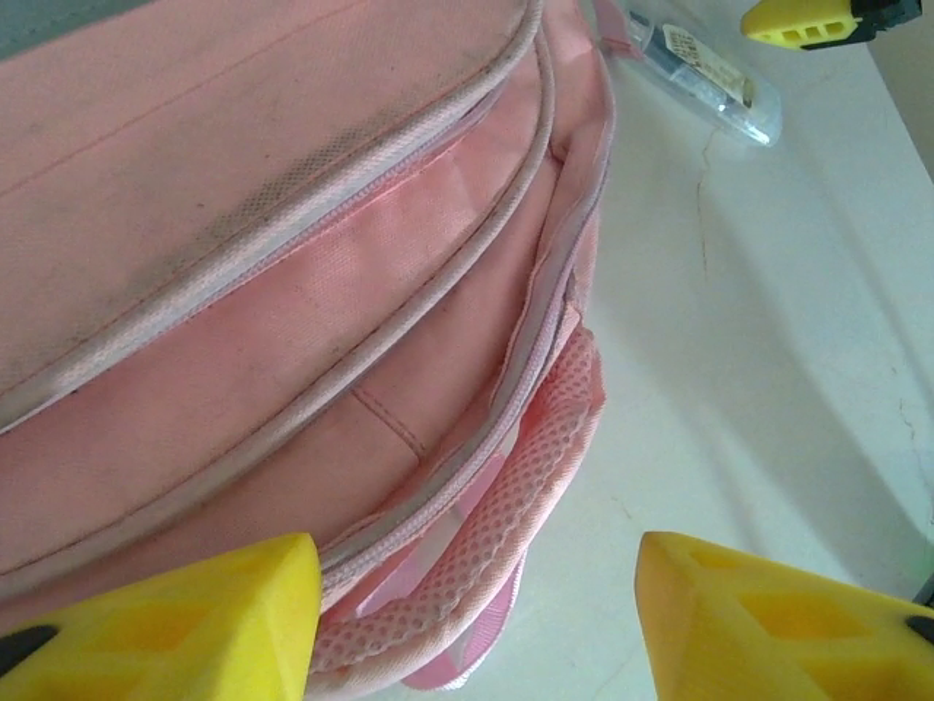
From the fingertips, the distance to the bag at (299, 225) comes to 76 millimeters.
